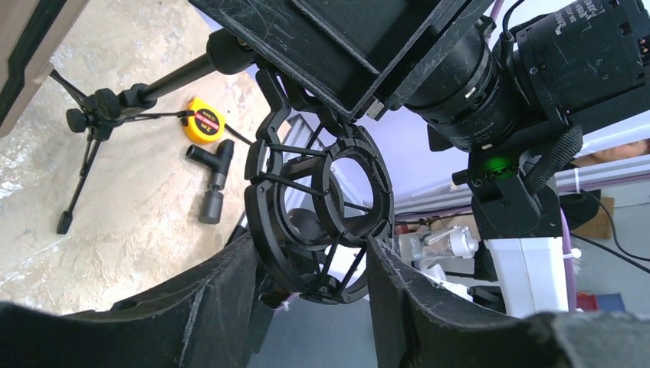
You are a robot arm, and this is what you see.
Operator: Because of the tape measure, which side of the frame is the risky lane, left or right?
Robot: left
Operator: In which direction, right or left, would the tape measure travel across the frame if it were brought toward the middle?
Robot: right
